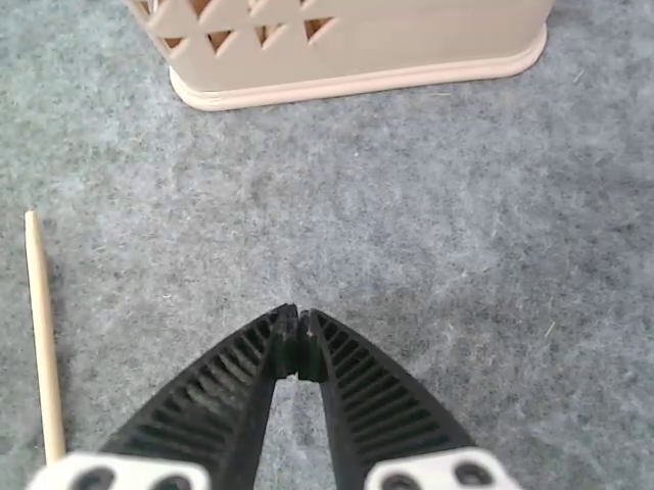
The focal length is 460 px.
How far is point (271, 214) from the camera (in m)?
0.170
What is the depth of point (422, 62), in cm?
17.0
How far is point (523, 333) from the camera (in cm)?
15.0
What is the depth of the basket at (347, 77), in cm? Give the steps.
Real span ≈ 13.6 cm
Edges: (164, 55), (540, 55)
Apparent span = 540 - 164 = 376 px
Depth = focal length * real span / apparent span = 460 * 13.6 / 376 = 16.6 cm
